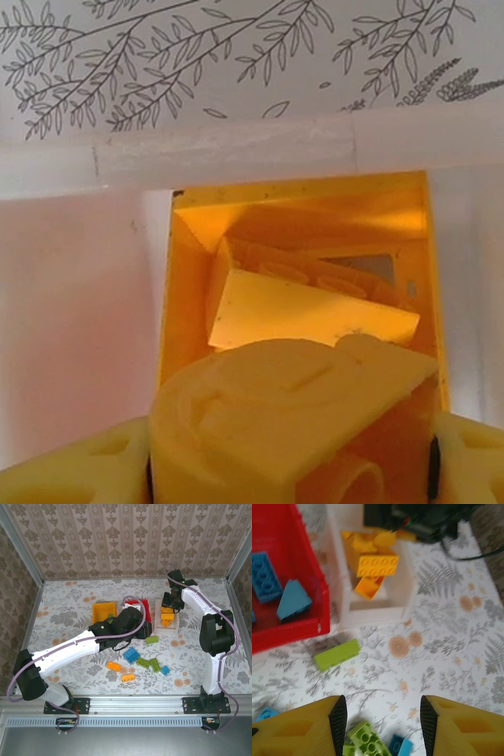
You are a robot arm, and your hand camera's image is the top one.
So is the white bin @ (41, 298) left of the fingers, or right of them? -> Left.
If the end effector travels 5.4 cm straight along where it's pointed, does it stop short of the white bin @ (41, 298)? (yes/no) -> No.
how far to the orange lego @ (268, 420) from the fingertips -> 1.1 in.
